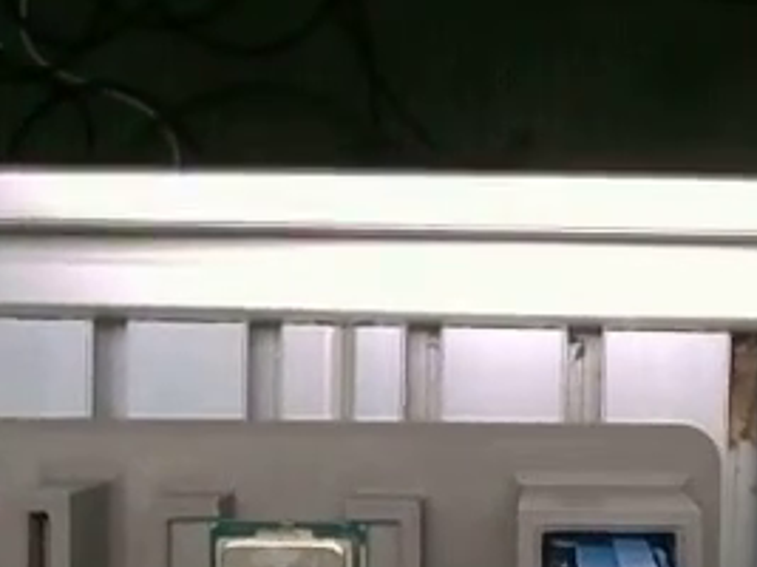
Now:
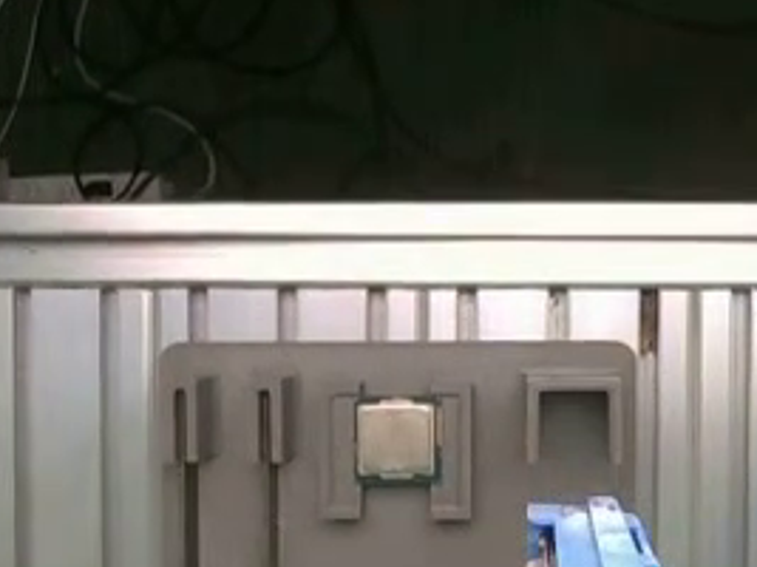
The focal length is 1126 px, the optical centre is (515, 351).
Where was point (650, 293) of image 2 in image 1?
[748, 338]
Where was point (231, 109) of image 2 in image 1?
[198, 92]
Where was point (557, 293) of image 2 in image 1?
[582, 336]
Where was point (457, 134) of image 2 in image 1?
[465, 126]
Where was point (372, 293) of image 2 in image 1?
[257, 330]
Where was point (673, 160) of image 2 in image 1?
[722, 161]
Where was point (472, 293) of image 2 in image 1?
[432, 333]
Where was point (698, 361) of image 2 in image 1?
out of view
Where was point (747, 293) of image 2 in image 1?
out of view
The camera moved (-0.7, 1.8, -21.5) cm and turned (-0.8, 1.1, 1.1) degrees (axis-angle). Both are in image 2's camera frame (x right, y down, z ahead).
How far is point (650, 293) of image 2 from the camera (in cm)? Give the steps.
Same point in image 1: (748, 338)
Lens distortion: small
Corrected for the turn = (748, 338) rotated by (0.8, -1.1, -1.1) degrees = (725, 318)
Disparity in x = 725 - 650 = 75 px
Pixels from centre = 725 - 515 = 210 px
Depth = (focal length * move right - pixels from centre * move ahead) / disparity = (1126 * (-0.7) - 210 * (-21.5)) / 75 = (-788.2 - (-4515)) / 75 = 3726.8 / 75 = 49.7 cm
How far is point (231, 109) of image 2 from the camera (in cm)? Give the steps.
Same point in image 1: (198, 92)
Lens distortion: small
Corrected for the turn = (198, 92) rotated by (0.8, -1.1, -1.1) degrees = (168, 80)
Disparity in x = 168 - 231 = -63 px
Pixels from centre = 168 - 515 = -347 px
Depth = (focal length * move right - pixels from centre * move ahead) / disparity = (1126 * (-0.7) - (-347) * (-21.5)) / (-63) = (-788.2 - 7460.5) / (-63) = -8248.7 / (-63) = 130.9 cm
